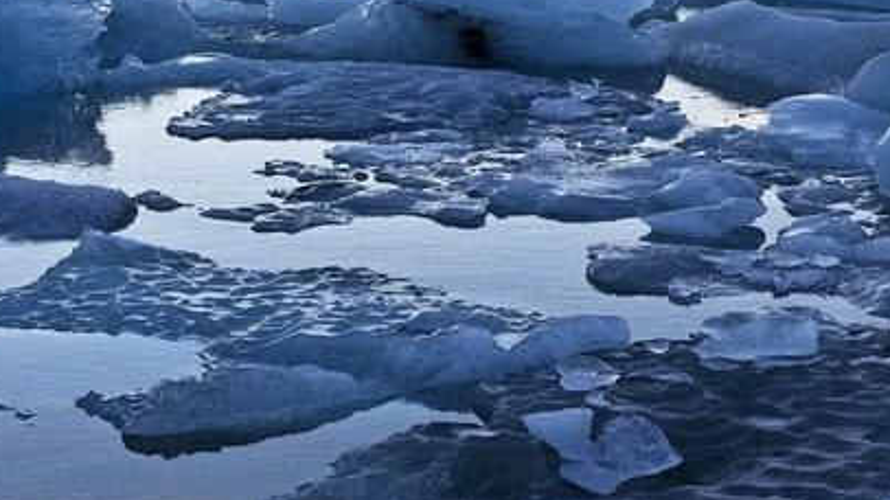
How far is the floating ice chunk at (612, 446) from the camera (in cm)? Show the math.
Edges: (521, 419), (681, 461)
Physical span ~ 20.9 cm
Span in the image = sqrt((681 - 521)**2 + (461 - 419)**2) = 165 px
Focal length ~ 1940 px
Distance from the camera = focal length * physical span / span in the image = 1940 * 20.9 / 165 = 245.7 cm
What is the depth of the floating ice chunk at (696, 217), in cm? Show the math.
Edges: (649, 232), (765, 209)
Physical span ~ 21.9 cm
Span in the image = sqrt((765 - 649)**2 + (232 - 209)**2) = 118 px
Distance from the camera = focal length * physical span / span in the image = 1940 * 21.9 / 118 = 360.1 cm
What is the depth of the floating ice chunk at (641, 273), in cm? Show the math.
Edges: (584, 269), (715, 269)
Physical span ~ 22.1 cm
Span in the image = 715 - 584 = 131 px
Distance from the camera = focal length * physical span / span in the image = 1940 * 22.1 / 131 = 327.3 cm
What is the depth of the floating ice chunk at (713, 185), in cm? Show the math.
Edges: (651, 196), (758, 185)
Physical span ~ 21.0 cm
Span in the image = sqrt((758 - 651)**2 + (196 - 185)**2) = 108 px
Distance from the camera = focal length * physical span / span in the image = 1940 * 21.0 / 108 = 377.2 cm
